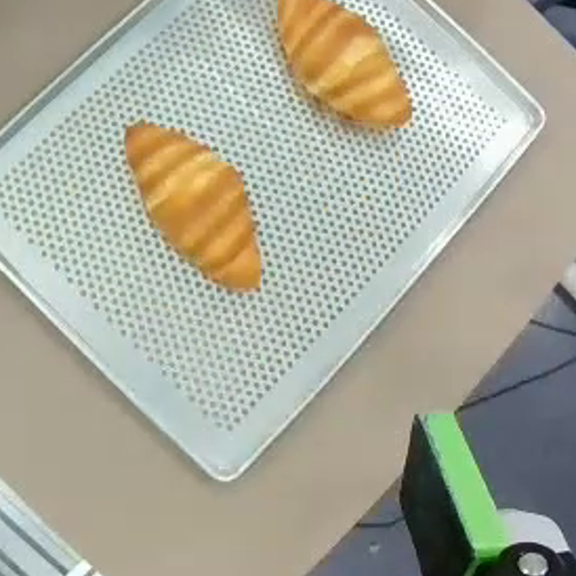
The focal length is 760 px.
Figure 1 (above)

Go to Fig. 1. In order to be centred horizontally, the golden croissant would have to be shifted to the right.
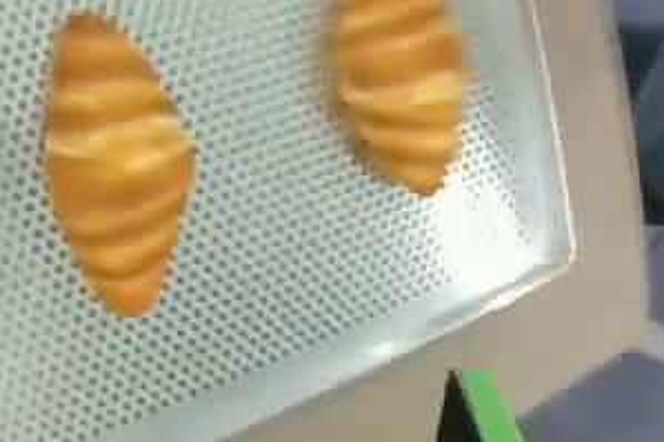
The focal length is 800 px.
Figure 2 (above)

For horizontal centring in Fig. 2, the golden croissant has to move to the right.
